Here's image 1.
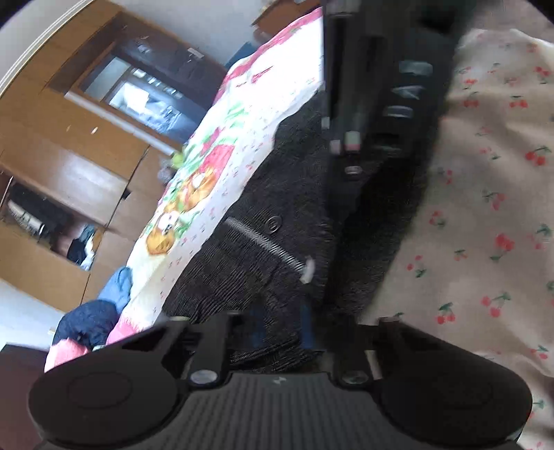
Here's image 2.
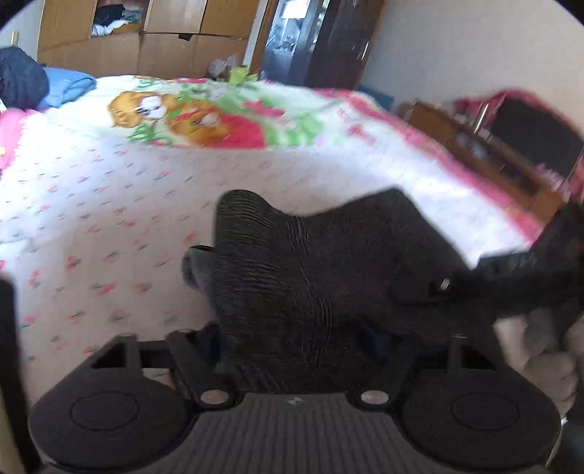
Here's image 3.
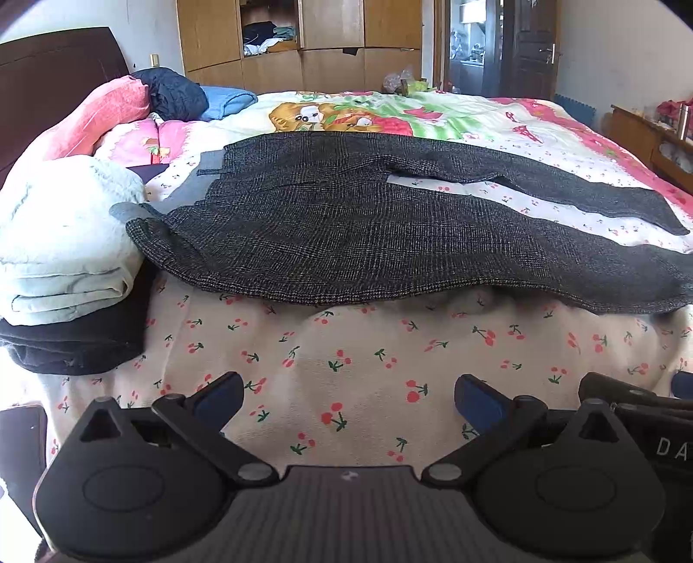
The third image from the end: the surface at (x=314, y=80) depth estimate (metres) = 0.335
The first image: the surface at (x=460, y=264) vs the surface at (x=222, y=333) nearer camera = surface at (x=222, y=333)
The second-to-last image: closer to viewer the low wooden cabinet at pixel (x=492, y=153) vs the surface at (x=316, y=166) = surface at (x=316, y=166)
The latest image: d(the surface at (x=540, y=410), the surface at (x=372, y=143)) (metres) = 0.425
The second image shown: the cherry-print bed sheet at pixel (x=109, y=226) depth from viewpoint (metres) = 0.211
